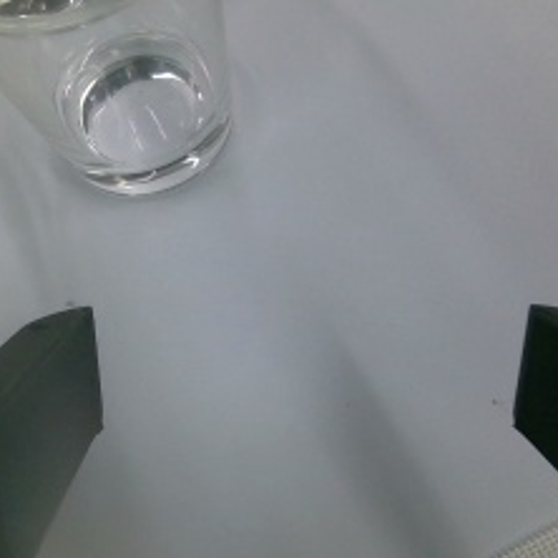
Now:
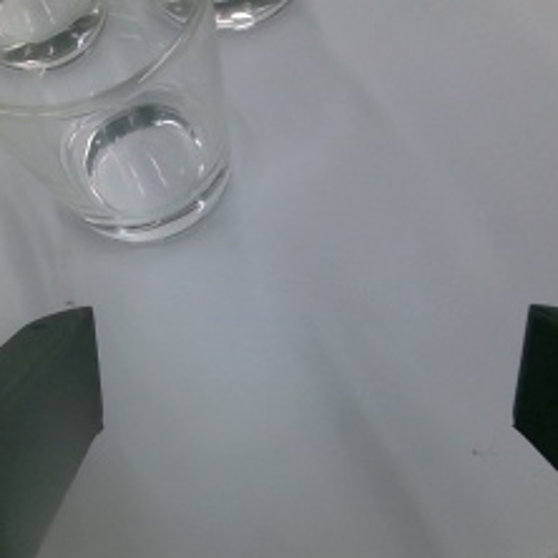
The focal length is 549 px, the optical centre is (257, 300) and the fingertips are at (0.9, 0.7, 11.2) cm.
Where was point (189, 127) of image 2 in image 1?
[190, 80]
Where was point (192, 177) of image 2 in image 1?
[191, 129]
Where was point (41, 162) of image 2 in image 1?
[31, 100]
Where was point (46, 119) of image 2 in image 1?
[35, 35]
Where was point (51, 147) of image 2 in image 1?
[44, 86]
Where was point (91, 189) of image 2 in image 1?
[88, 144]
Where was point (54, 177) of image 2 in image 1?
[46, 116]
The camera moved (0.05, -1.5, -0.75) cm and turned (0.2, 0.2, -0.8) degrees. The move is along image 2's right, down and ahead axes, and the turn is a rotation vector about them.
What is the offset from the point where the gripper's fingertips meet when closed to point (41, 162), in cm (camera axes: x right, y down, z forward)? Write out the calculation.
Same point in image 1: (31, 100)
Lens distortion: small
Corrected for the turn = (31, 100) rotated by (-0.2, -0.2, 0.8) degrees = (32, 99)
Disparity in y = 99 − 162 = -63 px
Pixels from centre = 99 − 300 = -201 px
Depth = (focal length × move down − pixels from centre × move ahead) ÷ disparity = (549 × (-1.5) − (-201) × (-0.75)) ÷ (-63) = (-823.5 − 150.75) ÷ (-63) = -974.25 ÷ (-63) = 15.5 cm
Right of the camera = (x − centre x) × depth ÷ focal length = (41 − 257) × 15.5 ÷ 549 = -6.1 cm
Down from the camera = (y − centre y) × depth ÷ focal length = (162 − 300) × 15.5 ÷ 549 = -3.9 cm
Offset = (right, down, depth) − fingertips = (-6.1, -3.9, 15.5) − (0.9, 0.7, 11.2) = (-7.0, -4.6, 4.3) cm
Would closing now pinch that exact spot? no
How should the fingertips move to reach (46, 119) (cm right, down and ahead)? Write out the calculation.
Same point in image 1: (35, 35)
Lens distortion: small
Corrected for the turn = (35, 35) rotated by (-0.2, -0.2, 0.8) degrees = (37, 34)
Disparity in y = 34 − 119 = -85 px
Pixels from centre = 34 − 300 = -266 px
Depth = (focal length × move down − pixels from centre × move ahead) ÷ disparity = (549 × (-1.5) − (-266) × (-0.75)) ÷ (-85) = (-823.5 − 199.5) ÷ (-85) = -1023 ÷ (-85) = 12.0 cm
Right of the camera = (x − centre x) × depth ÷ focal length = (46 − 257) × 12.0 ÷ 549 = -4.6 cm
Down from the camera = (y − centre y) × depth ÷ focal length = (119 − 300) × 12.0 ÷ 549 = -4.0 cm
Offset = (right, down, depth) − fingertips = (-4.6, -4.0, 12.0) − (0.9, 0.7, 11.2) = (-5.5, -4.7, 0.8) cm
Would closing now pinch that exact spot? no
